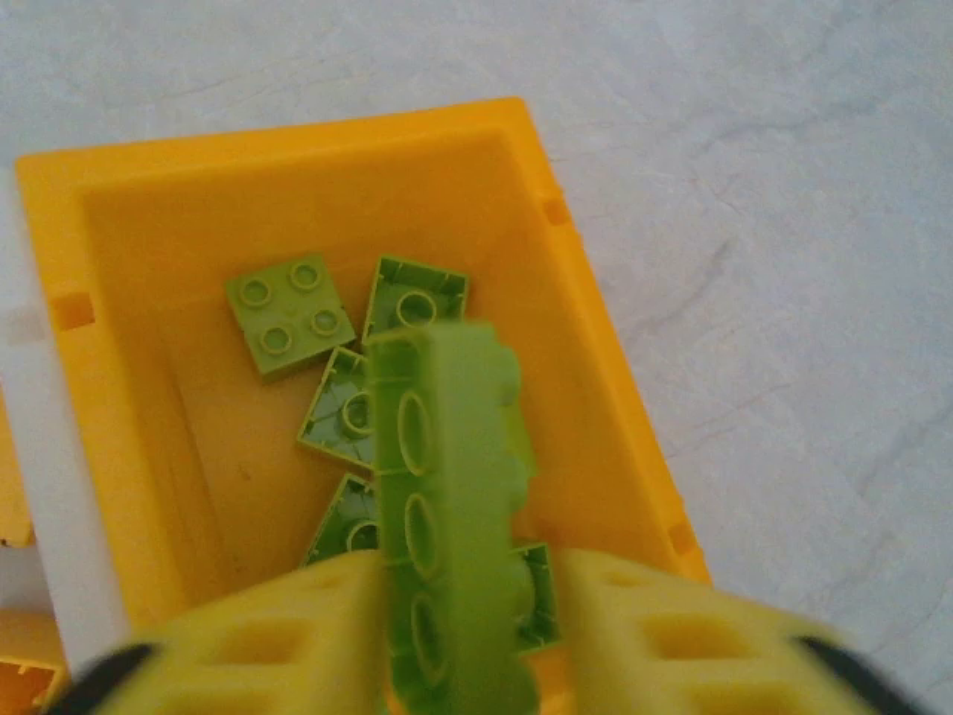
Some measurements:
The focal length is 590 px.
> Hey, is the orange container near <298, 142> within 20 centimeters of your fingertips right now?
Yes.
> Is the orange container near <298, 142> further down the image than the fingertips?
No.
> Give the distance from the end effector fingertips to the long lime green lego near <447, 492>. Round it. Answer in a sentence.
The distance separating the long lime green lego near <447, 492> from the fingertips is 0.03 meters.
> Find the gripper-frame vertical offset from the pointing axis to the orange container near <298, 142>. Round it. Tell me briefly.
Move the gripper 0.06 meters up.
